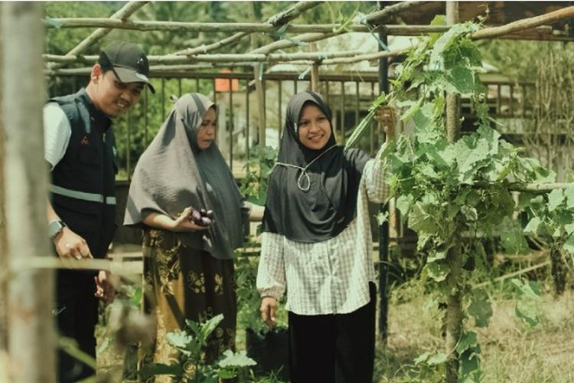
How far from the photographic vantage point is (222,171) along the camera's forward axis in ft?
15.8

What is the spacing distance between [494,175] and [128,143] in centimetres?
475

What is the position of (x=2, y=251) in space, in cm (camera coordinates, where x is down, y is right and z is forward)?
(11, -54, 168)

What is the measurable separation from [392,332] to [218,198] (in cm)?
260

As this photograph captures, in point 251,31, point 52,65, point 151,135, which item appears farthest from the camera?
point 151,135

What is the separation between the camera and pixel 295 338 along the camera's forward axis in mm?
4336

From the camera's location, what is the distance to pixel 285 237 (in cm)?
431

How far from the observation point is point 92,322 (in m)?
4.12

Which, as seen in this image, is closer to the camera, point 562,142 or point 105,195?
point 105,195

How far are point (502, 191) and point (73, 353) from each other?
95.3 inches

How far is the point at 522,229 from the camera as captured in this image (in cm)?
356

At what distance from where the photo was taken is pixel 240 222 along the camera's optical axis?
4.83 m

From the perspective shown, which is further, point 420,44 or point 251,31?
point 251,31

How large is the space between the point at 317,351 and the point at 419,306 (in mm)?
3095

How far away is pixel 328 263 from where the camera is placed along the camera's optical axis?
418cm

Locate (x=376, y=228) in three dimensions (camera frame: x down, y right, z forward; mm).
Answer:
(326, 789, 7777)

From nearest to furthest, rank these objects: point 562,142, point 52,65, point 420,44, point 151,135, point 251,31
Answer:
point 420,44, point 251,31, point 52,65, point 562,142, point 151,135

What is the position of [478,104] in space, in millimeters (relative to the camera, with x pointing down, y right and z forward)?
(-345, 761, 3521)

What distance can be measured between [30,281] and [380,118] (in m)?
2.80

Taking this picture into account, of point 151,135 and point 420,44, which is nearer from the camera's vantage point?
point 420,44

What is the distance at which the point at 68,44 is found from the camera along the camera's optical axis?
2098 cm

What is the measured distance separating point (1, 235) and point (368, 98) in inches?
371

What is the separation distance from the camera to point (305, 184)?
4.28 meters
